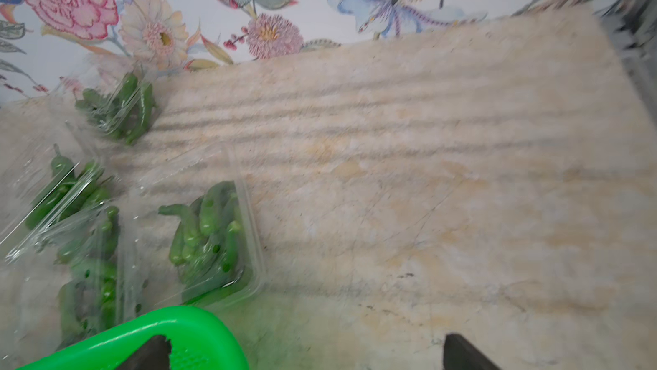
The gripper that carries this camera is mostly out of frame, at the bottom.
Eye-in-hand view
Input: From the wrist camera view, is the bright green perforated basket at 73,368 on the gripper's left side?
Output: Yes.
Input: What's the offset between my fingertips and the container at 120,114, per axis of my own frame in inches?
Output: Go 10.8 inches to the left, 0.1 inches up and 13.9 inches forward.
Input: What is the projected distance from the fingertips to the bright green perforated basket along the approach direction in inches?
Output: 2.9 inches forward.
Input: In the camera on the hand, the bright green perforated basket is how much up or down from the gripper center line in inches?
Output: About 4.7 inches down.
